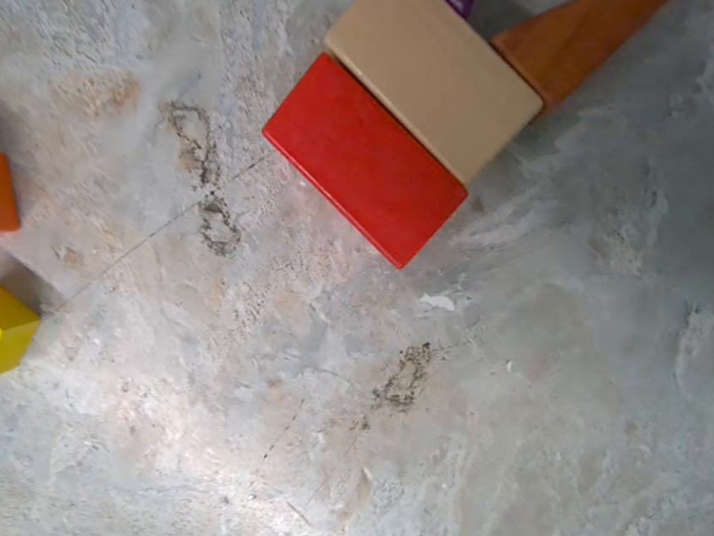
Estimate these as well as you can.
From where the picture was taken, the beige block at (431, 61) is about 0.173 m away.
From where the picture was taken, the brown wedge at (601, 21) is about 0.176 m away.
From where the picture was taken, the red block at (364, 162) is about 0.174 m away.
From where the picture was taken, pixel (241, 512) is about 0.206 m away.
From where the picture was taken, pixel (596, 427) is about 0.206 m away.
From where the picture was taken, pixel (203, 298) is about 0.204 m away.
